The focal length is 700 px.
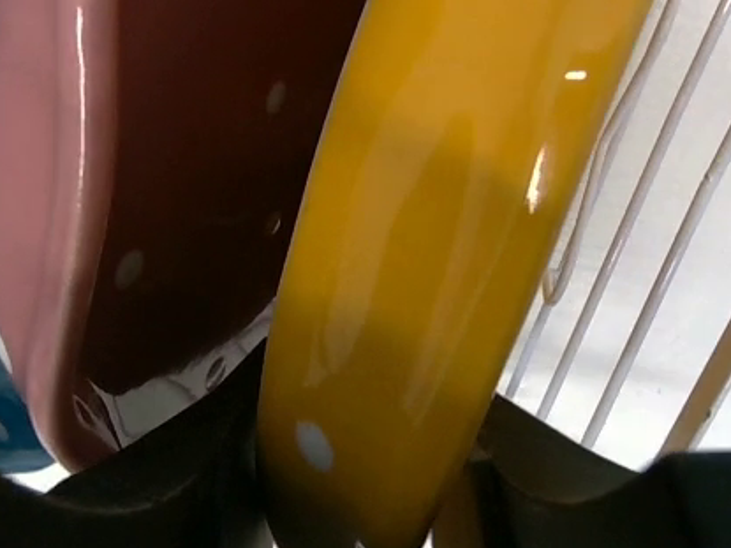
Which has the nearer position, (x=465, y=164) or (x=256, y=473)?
(x=465, y=164)

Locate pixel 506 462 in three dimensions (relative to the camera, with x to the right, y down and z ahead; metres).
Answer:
(0.016, 0.022, 0.081)

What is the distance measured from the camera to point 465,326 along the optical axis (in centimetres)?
7.4

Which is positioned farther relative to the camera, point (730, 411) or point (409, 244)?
point (730, 411)

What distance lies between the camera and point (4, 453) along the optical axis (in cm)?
14.1

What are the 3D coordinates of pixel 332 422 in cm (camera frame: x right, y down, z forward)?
(-0.4, 1.8, 8.4)

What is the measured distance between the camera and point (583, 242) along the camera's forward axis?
10.18 inches

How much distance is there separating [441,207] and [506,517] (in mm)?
31

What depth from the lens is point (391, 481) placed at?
0.084 m

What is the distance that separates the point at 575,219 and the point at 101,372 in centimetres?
19.3

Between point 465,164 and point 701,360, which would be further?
point 701,360

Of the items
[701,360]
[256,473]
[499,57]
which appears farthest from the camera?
[701,360]

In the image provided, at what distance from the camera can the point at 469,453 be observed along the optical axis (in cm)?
8.5

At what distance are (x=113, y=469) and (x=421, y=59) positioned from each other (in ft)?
0.187

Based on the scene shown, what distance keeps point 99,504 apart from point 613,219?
0.224 metres

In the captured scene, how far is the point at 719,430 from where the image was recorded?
0.937ft

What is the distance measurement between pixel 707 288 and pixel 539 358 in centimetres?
6.8

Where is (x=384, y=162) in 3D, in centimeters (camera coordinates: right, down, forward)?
(0.2, -1.2, 7.2)

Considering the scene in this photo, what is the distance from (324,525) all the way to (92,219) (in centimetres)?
5.0

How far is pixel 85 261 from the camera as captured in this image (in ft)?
0.278

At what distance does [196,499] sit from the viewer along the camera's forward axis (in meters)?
0.071

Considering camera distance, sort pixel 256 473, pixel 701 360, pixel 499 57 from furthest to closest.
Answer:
pixel 701 360, pixel 256 473, pixel 499 57

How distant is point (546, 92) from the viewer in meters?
0.066
